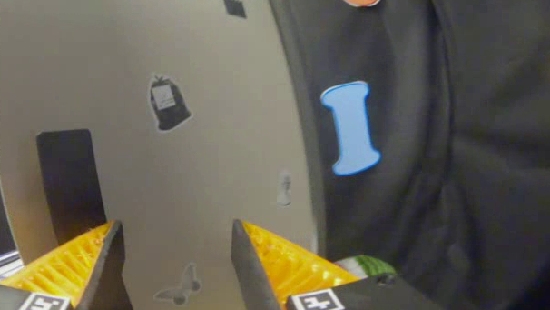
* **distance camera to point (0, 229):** 627 millimeters
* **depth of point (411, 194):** 895 millimeters
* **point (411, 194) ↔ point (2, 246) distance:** 1313 millimeters
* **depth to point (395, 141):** 865 millimeters
